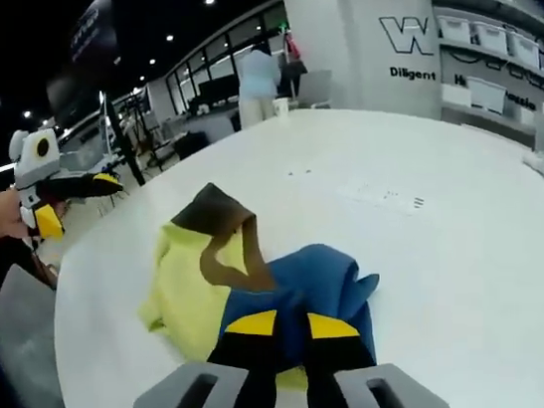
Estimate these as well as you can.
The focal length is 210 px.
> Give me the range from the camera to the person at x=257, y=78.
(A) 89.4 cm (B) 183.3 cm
B
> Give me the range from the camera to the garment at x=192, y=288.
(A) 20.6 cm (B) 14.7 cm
B
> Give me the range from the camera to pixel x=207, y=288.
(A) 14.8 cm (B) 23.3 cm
A
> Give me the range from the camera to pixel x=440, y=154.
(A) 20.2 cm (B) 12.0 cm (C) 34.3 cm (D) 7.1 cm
C
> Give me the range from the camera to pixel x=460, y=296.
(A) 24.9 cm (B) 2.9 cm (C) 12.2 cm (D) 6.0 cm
C
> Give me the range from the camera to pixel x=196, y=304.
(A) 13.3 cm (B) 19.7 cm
A
